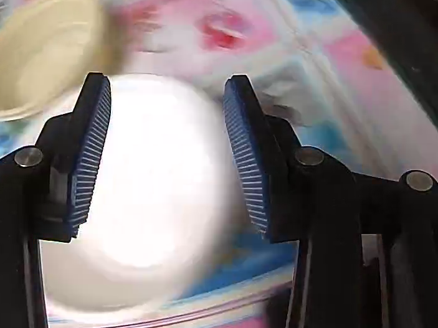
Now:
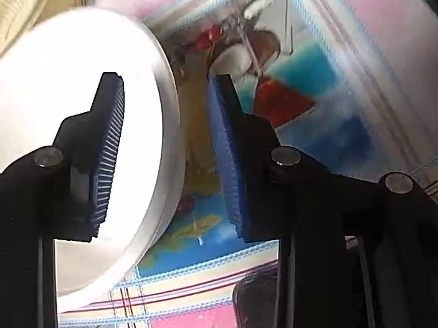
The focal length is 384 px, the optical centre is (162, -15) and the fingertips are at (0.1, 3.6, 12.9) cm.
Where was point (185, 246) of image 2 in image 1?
[212, 274]
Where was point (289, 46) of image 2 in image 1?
[306, 120]
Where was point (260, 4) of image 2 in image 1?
[283, 85]
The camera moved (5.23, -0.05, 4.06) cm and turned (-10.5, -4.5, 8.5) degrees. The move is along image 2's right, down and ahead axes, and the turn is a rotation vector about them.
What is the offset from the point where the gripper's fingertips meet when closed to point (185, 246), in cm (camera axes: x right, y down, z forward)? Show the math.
Match in image 1: (212, 274)
Lens distortion: too large to triangulate
Depth by eye ~ 14.6 cm
Right of the camera ~ 1.0 cm
Down from the camera ~ 12.0 cm
Offset = (right, down, depth) - fingertips = (1.0, 12.0, 14.6) - (0.1, 3.6, 12.9) = (0.9, 8.4, 1.7) cm
Would the fingertips close on that exact spot? no
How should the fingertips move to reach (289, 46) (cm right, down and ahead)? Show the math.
Match in image 1: (306, 120)
Lens distortion: too large to triangulate
Depth by eye ~ 17.7 cm
Right of the camera ~ 6.1 cm
Down from the camera ~ 3.0 cm
Offset = (right, down, depth) - fingertips = (6.1, 3.0, 17.7) - (0.1, 3.6, 12.9) = (6.0, -0.6, 4.8) cm
Would the fingertips close on that exact spot? no
